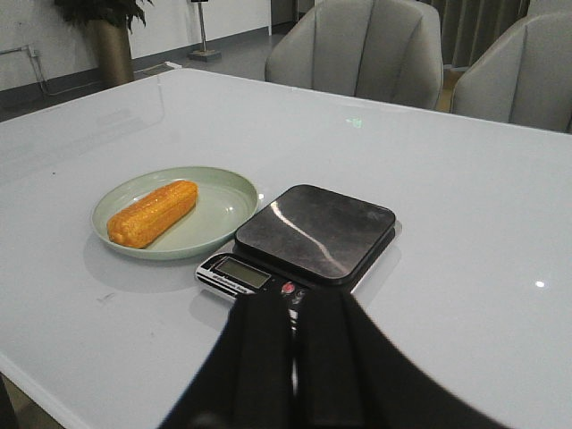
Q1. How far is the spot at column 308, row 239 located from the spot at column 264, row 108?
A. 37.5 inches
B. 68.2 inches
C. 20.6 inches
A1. C

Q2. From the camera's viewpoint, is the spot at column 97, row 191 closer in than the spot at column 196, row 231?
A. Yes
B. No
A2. B

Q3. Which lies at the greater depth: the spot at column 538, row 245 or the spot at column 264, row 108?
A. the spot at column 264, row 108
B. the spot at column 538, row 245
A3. A

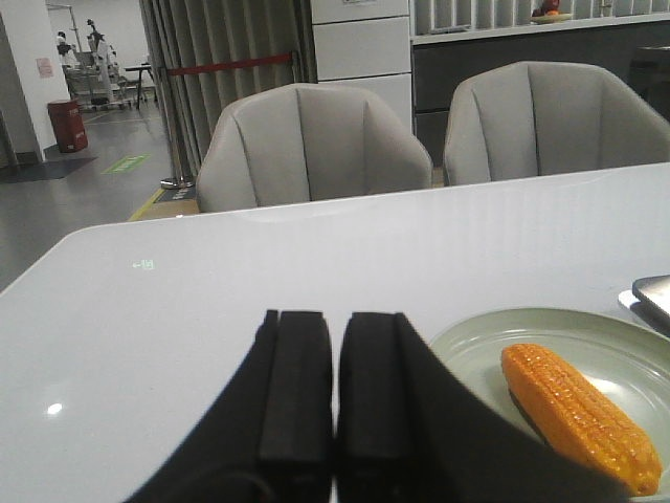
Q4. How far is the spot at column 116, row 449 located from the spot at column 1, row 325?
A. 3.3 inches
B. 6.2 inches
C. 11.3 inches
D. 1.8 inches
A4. C

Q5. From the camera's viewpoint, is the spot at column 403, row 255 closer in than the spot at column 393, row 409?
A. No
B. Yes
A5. A

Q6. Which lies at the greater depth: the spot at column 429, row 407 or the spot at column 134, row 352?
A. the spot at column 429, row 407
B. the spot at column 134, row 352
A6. B

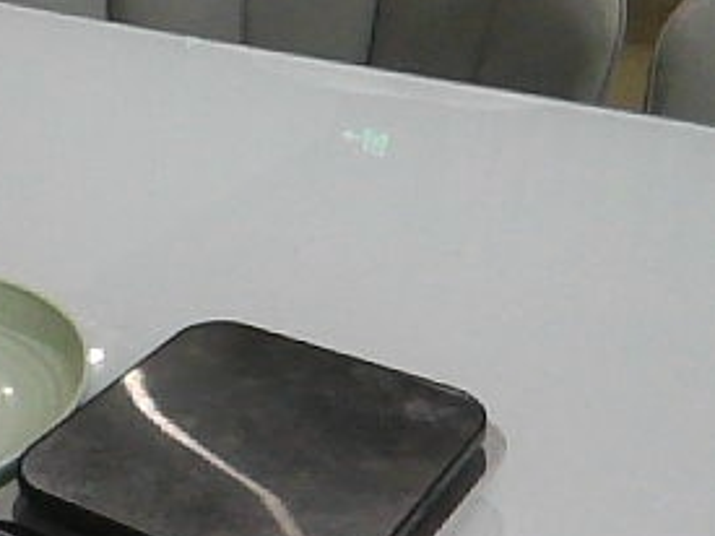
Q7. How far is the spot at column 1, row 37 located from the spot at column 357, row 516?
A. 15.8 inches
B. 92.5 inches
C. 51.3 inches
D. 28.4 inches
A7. D

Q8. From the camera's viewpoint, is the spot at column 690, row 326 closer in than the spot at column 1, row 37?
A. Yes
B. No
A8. A

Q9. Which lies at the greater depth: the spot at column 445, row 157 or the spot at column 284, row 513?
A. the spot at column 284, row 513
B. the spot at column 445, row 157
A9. B

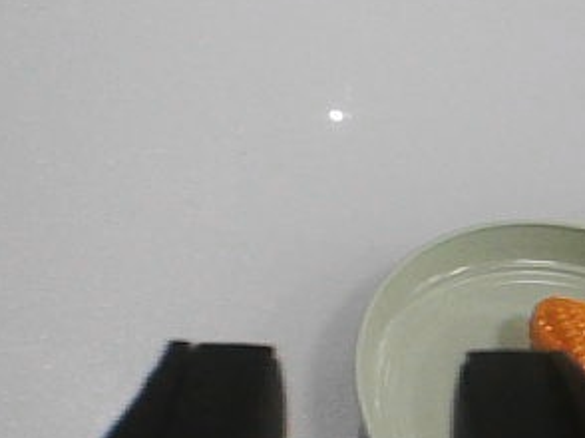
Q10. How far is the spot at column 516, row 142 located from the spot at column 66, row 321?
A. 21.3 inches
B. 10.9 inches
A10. B

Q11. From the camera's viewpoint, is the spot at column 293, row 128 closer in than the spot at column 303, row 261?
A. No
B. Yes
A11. A

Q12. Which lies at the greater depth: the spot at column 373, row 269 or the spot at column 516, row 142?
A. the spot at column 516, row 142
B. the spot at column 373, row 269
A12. A

